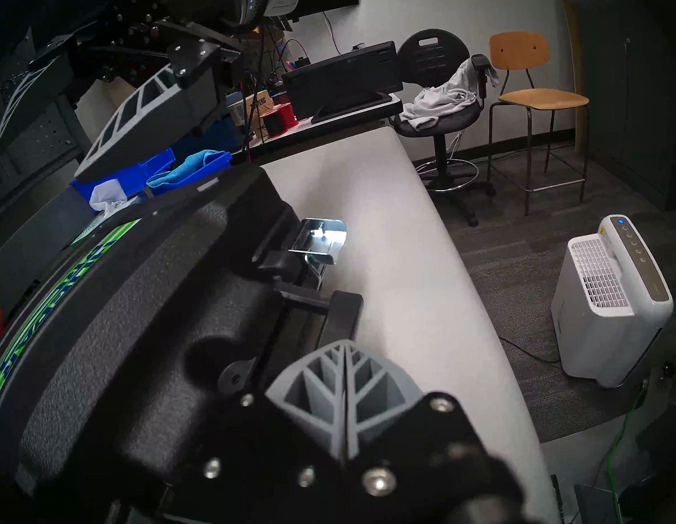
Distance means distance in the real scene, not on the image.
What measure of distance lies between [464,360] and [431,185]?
74.28 inches

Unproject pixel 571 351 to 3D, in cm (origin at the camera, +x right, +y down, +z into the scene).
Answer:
(76.5, 28.9, 77.8)

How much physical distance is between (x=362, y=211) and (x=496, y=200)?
1773 millimetres

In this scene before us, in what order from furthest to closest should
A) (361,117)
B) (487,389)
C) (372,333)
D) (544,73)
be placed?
(544,73) > (361,117) > (372,333) > (487,389)

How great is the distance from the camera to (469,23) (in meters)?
1.632

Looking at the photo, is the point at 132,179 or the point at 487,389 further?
the point at 132,179

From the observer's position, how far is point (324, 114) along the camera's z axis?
78.4cm

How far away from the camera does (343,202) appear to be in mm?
359

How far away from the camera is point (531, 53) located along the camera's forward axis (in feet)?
4.285

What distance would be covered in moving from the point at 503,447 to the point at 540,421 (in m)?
0.979

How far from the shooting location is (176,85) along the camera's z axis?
0.116 meters

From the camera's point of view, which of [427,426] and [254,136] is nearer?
[427,426]

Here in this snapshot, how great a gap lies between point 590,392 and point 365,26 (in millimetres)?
2365

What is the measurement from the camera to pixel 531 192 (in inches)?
60.88

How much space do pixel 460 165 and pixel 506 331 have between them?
1.350 m

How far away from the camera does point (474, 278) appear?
1319 millimetres

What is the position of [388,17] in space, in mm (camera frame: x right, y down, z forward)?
(334, -1674, 1664)

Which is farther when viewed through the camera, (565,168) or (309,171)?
(565,168)

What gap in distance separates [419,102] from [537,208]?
0.959 meters

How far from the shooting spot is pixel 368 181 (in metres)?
0.387

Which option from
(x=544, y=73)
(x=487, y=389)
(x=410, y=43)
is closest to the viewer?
(x=487, y=389)

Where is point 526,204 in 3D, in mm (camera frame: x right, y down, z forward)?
(1132, -352, 1540)

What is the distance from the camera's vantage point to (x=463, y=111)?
1.346m
